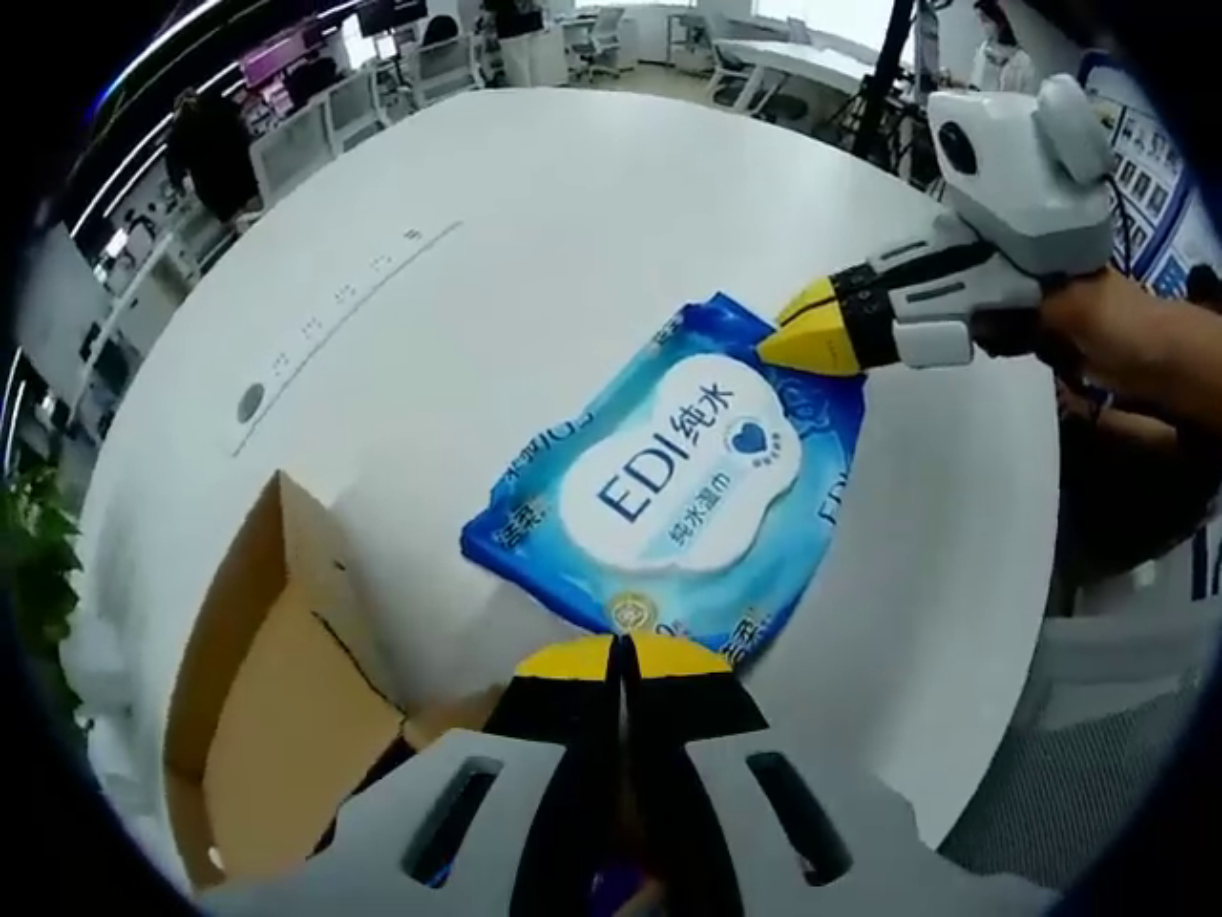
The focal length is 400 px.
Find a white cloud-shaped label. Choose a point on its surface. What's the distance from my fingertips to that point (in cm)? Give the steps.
Where the fingertips would meet: at (617, 611), depth ≈ 12.4 cm
White cloud-shaped label: at (676, 491), depth ≈ 15.3 cm
Forward = object depth − fingertip depth = 15.3 − 12.4 = 2.9 cm
Right of the fingertips ≈ 2.2 cm
Down from the fingertips ≈ -3.6 cm
Total distance = √(forward² + right² + down²) = √(2.9² + 2.2² + (-3.6)²) = 5.1 cm
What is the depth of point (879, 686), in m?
0.14
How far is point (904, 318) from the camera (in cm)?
11.8
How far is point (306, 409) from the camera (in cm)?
22.3
